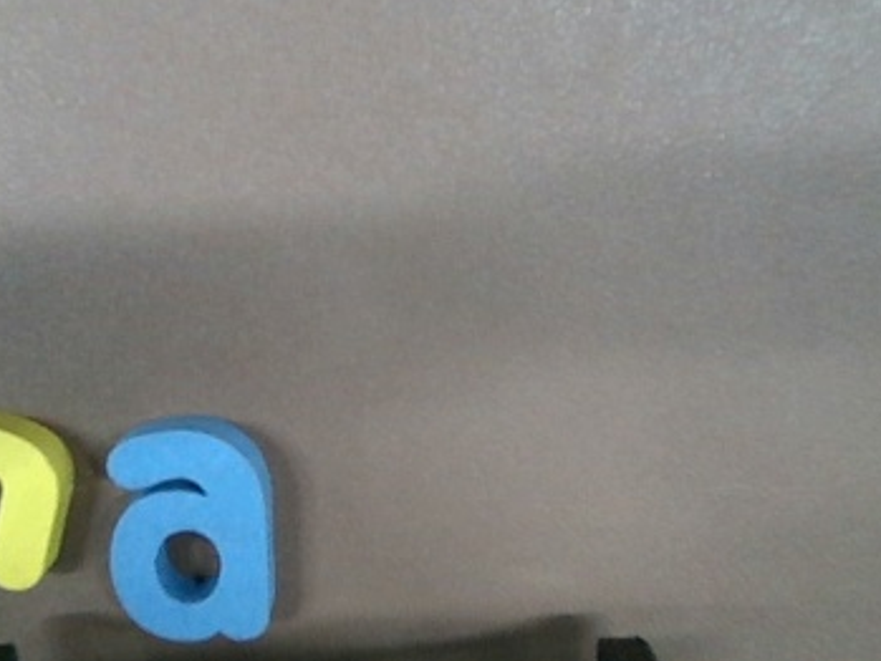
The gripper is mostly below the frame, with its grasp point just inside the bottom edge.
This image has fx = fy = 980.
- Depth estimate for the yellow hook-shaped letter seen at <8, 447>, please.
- 14.2 cm
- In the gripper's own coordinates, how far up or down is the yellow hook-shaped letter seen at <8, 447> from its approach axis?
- up 4.0 cm
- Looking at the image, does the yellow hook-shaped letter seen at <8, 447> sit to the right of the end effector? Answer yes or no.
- no
